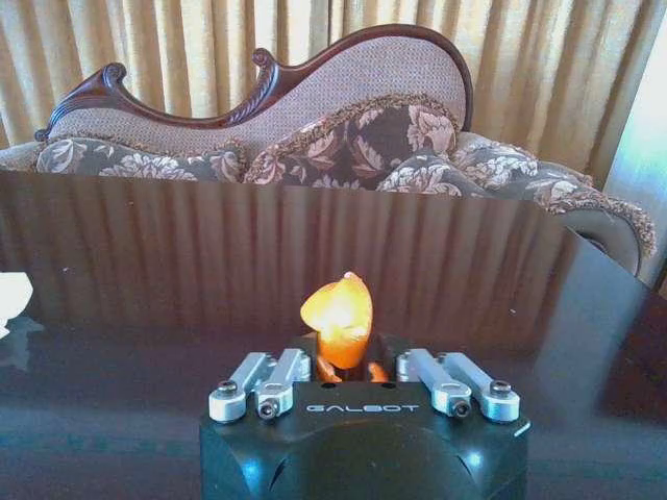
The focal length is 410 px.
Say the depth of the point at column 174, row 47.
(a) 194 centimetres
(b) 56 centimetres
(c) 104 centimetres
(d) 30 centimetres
a
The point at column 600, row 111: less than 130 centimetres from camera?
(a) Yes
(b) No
b
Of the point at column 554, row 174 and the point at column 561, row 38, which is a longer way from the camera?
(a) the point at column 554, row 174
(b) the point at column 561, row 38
b
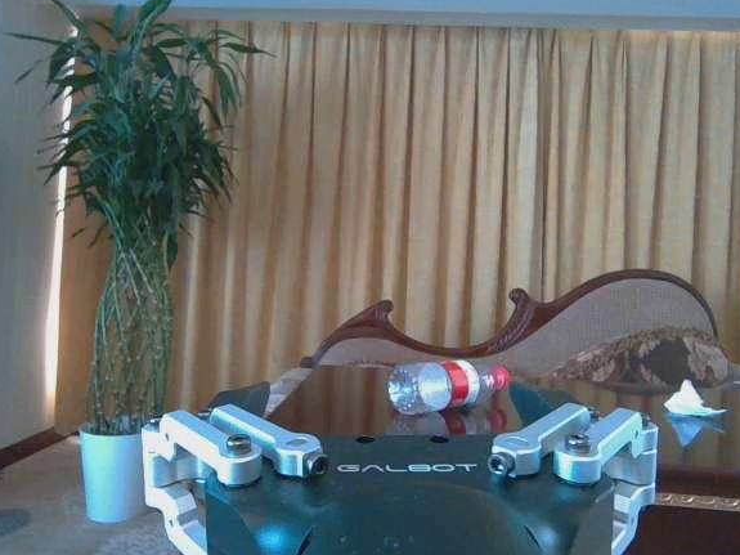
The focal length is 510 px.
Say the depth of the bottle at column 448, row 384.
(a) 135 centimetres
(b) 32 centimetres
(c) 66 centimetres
c
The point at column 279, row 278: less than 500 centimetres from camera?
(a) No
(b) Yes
b
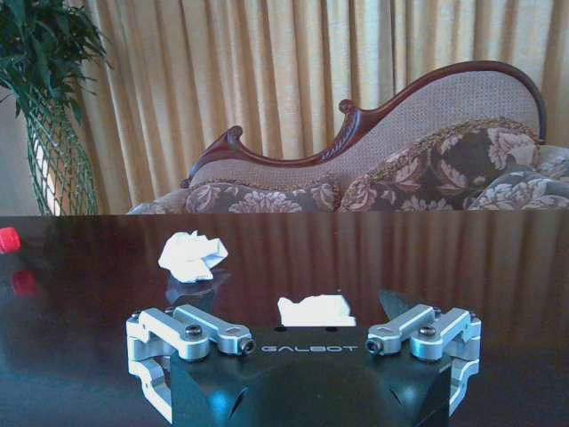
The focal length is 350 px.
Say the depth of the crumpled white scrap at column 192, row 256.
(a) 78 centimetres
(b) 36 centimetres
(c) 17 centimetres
b
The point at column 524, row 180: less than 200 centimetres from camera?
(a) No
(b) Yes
b
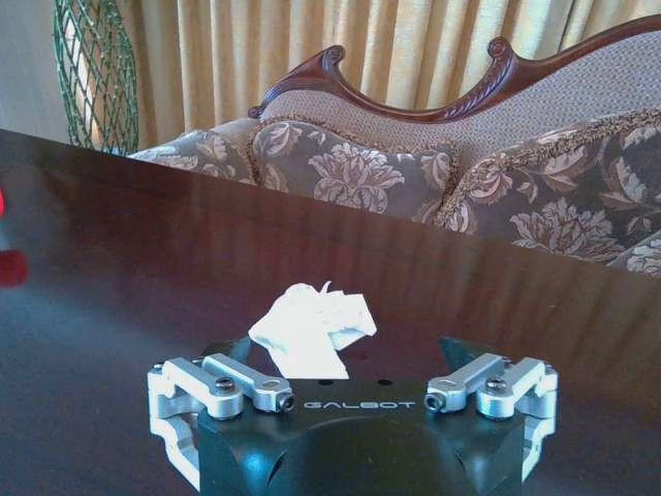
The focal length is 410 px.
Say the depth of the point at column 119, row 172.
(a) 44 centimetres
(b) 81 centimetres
a
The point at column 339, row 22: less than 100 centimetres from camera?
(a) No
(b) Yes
a
